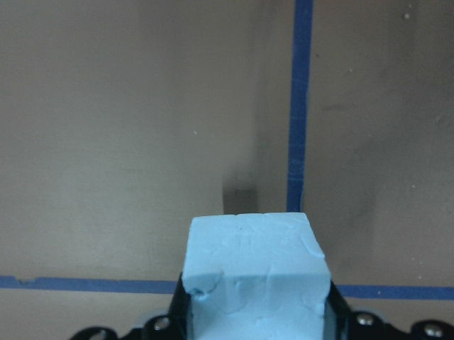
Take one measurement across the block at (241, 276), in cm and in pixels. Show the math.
Actual size ≈ 5.7 cm
Edges: (182, 276), (330, 276)
Apparent size = 330 − 182 = 148 px
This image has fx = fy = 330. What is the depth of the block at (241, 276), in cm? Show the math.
Distance = focal length × actual size / apparent size = 330 × 5.7 / 148 = 12.7 cm
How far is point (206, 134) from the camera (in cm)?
19.7
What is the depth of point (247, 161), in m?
0.199
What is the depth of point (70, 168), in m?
0.205
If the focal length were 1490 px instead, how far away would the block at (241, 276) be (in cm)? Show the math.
Distance = focal length × actual size / apparent size = 1490 × 5.7 / 148 = 57.4 cm
